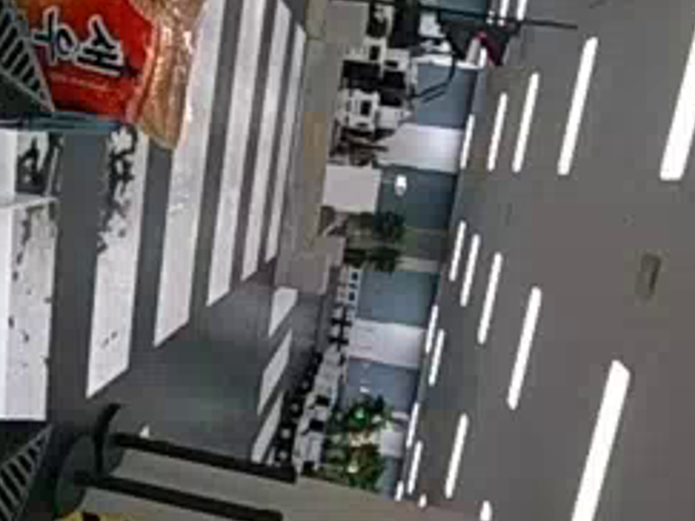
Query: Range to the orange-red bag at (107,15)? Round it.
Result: 34 cm
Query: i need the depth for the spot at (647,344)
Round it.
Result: 381 cm
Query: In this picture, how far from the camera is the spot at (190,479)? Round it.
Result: 292 cm
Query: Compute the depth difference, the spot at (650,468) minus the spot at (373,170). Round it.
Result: -538 cm
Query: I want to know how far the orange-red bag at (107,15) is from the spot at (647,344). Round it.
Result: 398 cm
